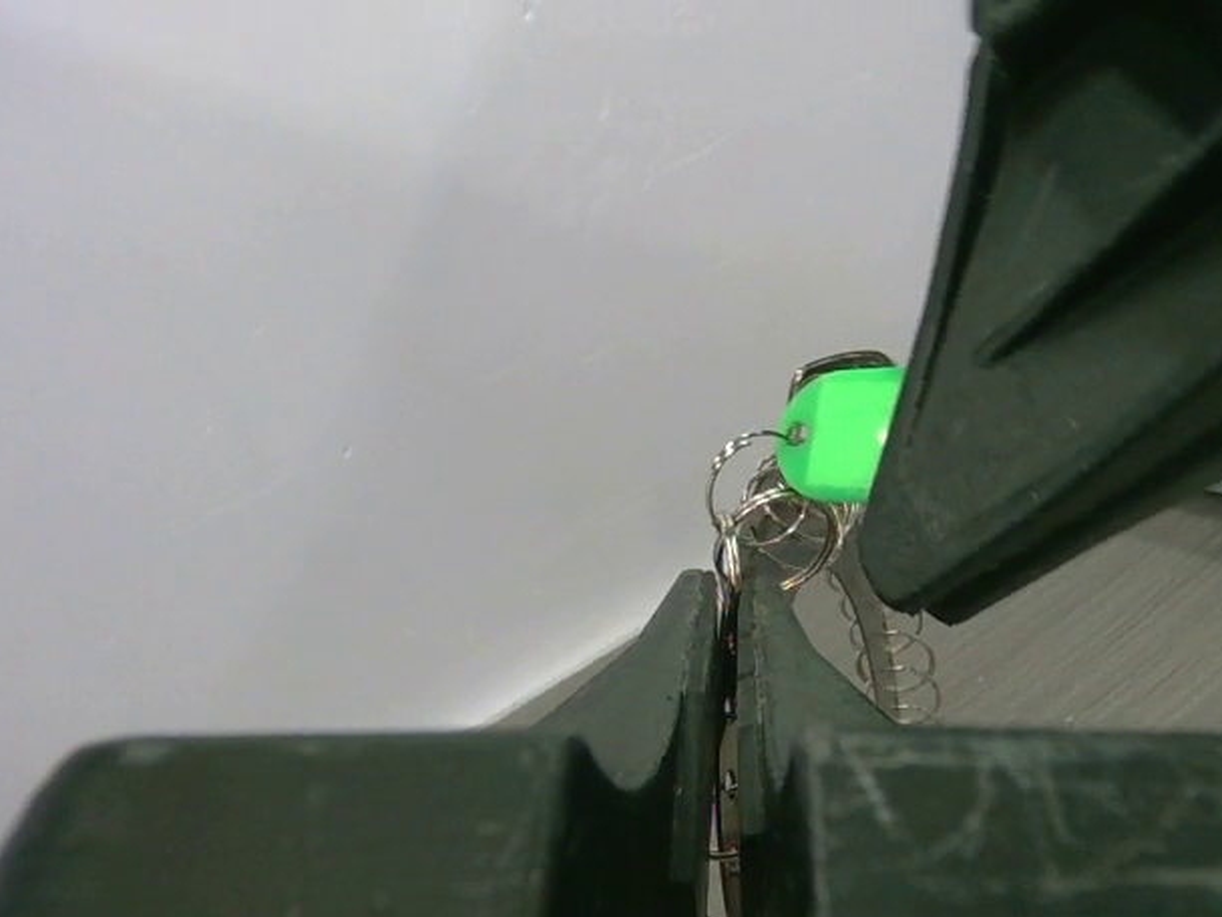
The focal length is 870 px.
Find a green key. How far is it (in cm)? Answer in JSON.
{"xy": [835, 423], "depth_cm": 13.7}
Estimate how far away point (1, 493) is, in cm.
54.0
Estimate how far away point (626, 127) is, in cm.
65.5
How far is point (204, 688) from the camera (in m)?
0.616
